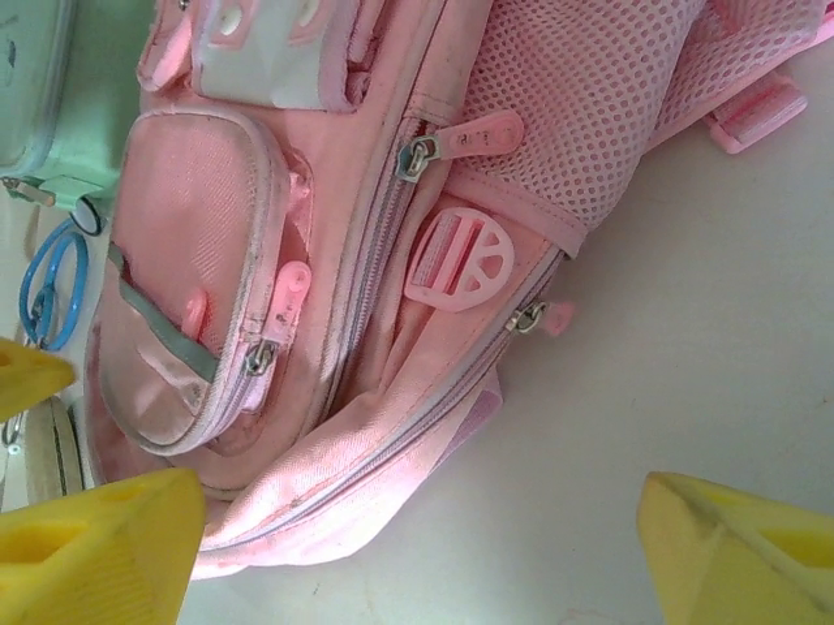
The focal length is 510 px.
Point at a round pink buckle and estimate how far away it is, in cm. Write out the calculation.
Position in the image: (463, 261)
Edges: (445, 311), (482, 212)
Apparent span = √((482 - 445)² + (311 - 212)²) = 106 px
Physical span ≈ 3.3 cm
Distance = focal length · physical span / apparent span = 510 · 3.3 / 106 = 15.9 cm
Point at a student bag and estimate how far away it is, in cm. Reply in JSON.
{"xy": [197, 195], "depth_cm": 22.4}
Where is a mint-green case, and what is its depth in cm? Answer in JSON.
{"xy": [52, 91], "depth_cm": 39.0}
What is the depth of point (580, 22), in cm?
15.0
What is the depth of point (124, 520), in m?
0.070
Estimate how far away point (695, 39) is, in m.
0.167
